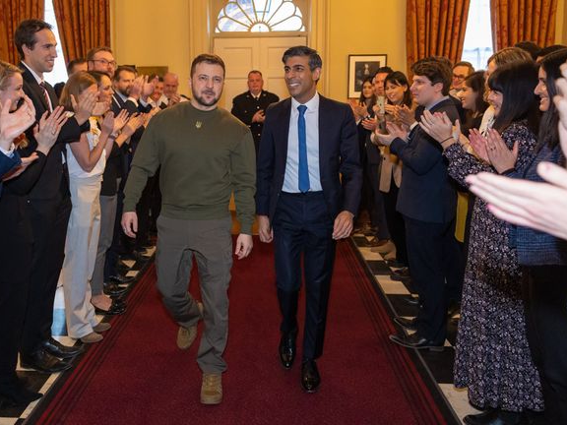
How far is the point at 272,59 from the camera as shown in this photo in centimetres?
941

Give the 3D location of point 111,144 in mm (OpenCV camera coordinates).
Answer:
(-1232, -491, 4135)

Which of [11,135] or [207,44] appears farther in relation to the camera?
[207,44]

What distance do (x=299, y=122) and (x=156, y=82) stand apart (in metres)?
4.51

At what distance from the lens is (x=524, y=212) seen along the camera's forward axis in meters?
1.03

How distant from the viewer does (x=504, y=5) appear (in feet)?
29.0

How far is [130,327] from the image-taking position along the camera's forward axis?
4066 mm

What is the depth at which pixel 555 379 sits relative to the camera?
2.11m

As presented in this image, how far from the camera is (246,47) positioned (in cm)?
937

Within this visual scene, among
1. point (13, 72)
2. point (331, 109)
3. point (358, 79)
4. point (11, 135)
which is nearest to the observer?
point (11, 135)

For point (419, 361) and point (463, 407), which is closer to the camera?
point (463, 407)

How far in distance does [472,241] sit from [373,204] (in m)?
4.18

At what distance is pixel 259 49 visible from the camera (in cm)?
937

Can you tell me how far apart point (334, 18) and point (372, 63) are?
0.92 m

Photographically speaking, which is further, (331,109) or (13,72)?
(331,109)

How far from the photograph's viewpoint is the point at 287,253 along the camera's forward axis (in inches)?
131

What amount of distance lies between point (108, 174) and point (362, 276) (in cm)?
246

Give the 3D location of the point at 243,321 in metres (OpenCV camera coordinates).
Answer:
(-0.29, 0.80, 4.26)

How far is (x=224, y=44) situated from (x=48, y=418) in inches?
296

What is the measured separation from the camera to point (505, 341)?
2739 millimetres

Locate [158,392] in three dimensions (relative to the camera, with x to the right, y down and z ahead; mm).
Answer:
(-675, 973, 3134)

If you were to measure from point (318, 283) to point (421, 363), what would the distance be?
0.82 metres

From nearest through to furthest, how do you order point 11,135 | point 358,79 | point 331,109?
1. point 11,135
2. point 331,109
3. point 358,79
